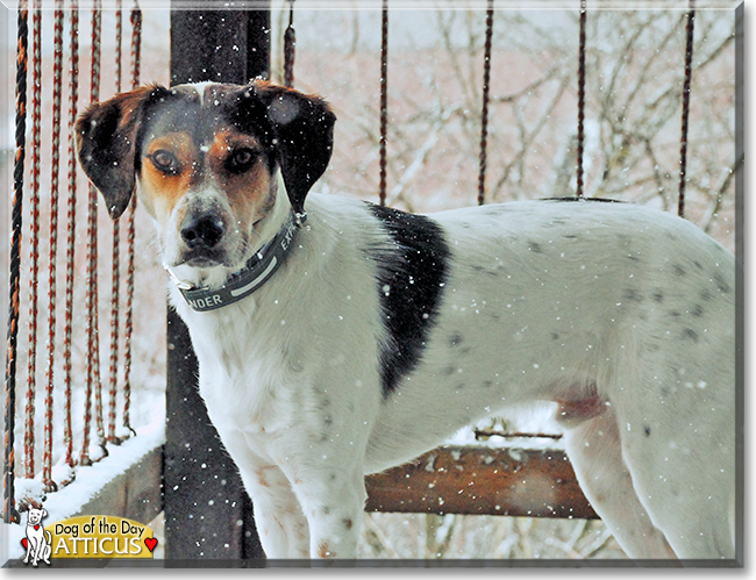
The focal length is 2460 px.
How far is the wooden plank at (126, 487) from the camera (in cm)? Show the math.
Edges: (71, 515), (164, 446)
True size ≈ 13.1 cm
Apparent size = √((164 − 71)² + (515 − 446)²) = 116 px
Depth = focal length × true size ÷ apparent size = 2460 × 13.1 ÷ 116 = 277.8 cm
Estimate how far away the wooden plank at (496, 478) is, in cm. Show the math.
Edges: (366, 477), (578, 484)
True size ≈ 25.1 cm
Apparent size = √((578 − 366)² + (484 − 477)²) = 212 px
Depth = focal length × true size ÷ apparent size = 2460 × 25.1 ÷ 212 = 291.3 cm
